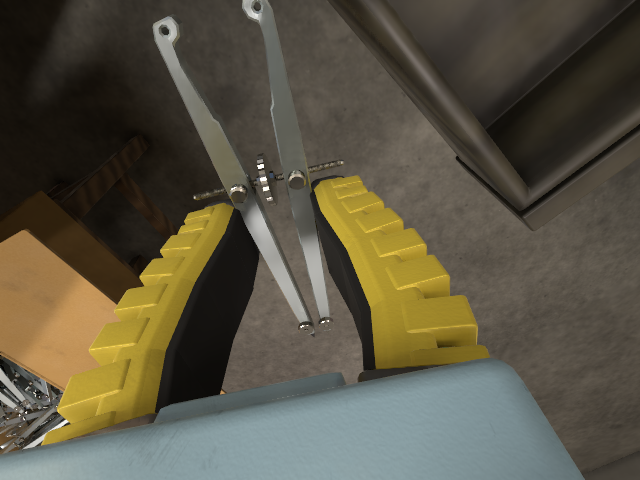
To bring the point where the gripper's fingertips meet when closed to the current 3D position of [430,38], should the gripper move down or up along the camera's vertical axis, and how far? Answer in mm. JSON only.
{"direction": "up", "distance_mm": 120}

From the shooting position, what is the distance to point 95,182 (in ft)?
2.054

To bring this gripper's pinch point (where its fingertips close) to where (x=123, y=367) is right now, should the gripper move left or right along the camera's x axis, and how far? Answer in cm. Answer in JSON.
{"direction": "left", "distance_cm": 2.7}

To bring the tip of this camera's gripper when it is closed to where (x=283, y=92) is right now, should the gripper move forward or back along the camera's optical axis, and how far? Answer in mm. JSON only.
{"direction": "back", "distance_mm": 32}

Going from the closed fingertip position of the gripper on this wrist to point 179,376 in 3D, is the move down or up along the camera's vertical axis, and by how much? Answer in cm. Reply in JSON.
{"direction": "down", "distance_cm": 3.5}

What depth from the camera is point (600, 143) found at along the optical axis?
0.184 metres

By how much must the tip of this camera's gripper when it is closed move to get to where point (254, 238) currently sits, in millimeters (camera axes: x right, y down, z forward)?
(-11, 5, 1)

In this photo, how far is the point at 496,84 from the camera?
0.239 meters

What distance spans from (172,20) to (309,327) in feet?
0.431

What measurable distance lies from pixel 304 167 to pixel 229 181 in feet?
0.087

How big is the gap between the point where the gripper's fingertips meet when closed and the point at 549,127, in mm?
178

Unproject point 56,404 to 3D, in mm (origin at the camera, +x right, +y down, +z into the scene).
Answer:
(-383, 239, 519)

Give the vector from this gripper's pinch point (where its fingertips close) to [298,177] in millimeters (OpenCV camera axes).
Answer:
(7, -16, -18)

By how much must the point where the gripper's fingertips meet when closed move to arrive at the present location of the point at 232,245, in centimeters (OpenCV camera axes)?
(-1.4, 0.7, -2.1)

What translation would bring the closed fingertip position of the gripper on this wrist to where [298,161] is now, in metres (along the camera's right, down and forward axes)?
(0.007, -0.022, -0.018)

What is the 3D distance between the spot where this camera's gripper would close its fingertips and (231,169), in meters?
0.030

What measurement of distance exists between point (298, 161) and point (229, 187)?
1.03 inches

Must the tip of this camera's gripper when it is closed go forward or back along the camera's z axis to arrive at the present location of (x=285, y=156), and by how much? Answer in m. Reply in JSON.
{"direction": "back", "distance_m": 0.019}

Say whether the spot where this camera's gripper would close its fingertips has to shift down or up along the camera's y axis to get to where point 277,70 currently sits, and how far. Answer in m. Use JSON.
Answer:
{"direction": "up", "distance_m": 0.044}

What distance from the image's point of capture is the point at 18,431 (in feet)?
1.884
